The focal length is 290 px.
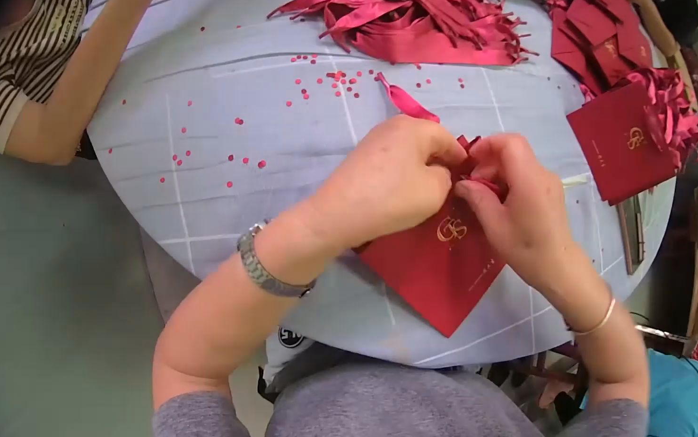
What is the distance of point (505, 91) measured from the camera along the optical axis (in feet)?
0.93

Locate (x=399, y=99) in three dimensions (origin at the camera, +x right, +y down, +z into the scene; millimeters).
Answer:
(43, -109, 247)

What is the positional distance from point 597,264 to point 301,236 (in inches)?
16.25

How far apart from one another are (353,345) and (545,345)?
24.9 centimetres

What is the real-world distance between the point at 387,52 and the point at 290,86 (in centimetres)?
10.0

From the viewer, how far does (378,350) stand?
0.25m

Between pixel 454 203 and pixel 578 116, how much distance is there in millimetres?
269

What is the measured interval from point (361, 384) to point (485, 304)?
15.3 cm

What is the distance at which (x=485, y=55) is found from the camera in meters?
0.28

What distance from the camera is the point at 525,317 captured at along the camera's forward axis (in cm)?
28.0

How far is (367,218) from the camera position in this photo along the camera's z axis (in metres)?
0.15

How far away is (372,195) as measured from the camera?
15.1 cm

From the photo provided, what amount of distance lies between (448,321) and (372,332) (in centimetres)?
7.4

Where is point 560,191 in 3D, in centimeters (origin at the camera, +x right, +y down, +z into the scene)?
(14.6, -2.2, 16.2)

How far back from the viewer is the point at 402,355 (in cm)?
25.6

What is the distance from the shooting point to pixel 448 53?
0.877 ft

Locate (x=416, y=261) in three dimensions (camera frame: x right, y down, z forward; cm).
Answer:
(5.6, 3.6, 23.5)

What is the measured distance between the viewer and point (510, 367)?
1.16 metres
